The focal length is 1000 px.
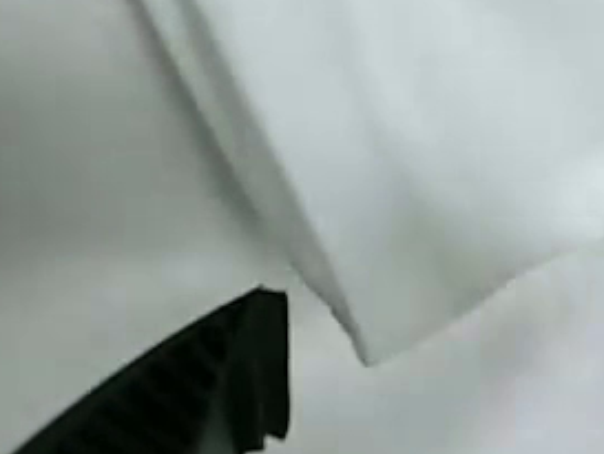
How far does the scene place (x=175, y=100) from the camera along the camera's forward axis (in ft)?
0.413

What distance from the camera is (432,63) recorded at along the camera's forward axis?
12.3 cm

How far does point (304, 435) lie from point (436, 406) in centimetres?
2.1

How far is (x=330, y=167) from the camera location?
0.424 feet

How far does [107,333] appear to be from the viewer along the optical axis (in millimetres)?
146

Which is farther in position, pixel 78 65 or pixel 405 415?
pixel 405 415

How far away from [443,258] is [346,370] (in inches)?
1.01

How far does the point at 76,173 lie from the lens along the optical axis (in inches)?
5.18

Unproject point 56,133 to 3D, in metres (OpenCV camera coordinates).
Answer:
(-0.031, -0.012, 0.128)

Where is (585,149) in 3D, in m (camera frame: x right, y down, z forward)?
(0.037, -0.010, 0.130)

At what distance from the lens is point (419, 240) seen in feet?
0.445

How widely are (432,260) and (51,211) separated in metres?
0.052

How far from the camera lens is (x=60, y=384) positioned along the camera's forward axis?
0.151 meters

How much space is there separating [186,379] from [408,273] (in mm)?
38

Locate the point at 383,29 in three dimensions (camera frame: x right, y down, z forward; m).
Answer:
(0.010, -0.024, 0.121)

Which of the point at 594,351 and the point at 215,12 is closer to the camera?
the point at 215,12

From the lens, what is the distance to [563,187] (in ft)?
0.434

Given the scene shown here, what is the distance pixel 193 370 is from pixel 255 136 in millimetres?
31

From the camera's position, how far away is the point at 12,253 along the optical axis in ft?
0.453

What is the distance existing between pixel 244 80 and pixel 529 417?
0.072m
